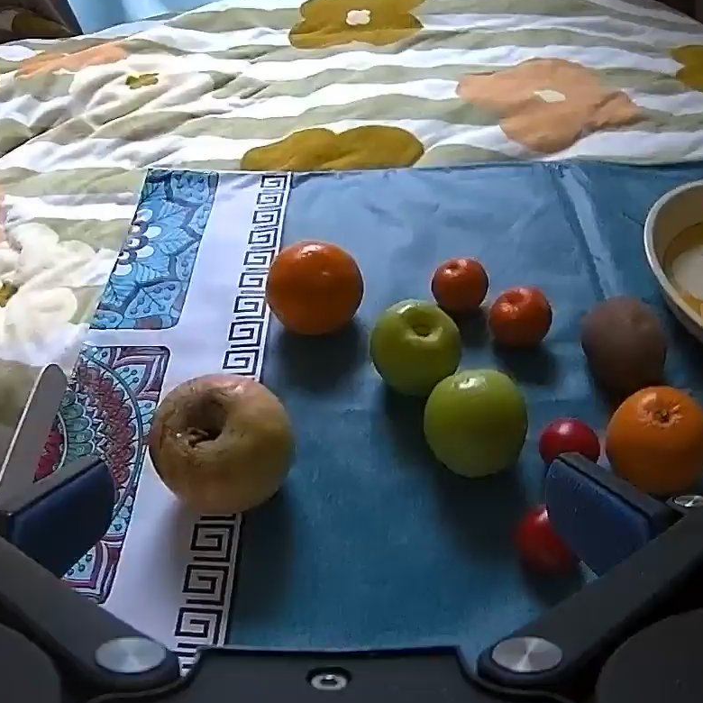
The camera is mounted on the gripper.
Suppose each object is pasted where the other one was. Is the pale apple at pixel <413, 337> now to the left or right of the wrinkled brown apple at pixel <223, 442>? left
To shift the view from the wrinkled brown apple at pixel <223, 442> toward the pale apple at pixel <413, 337>, should the camera pan left or right? right
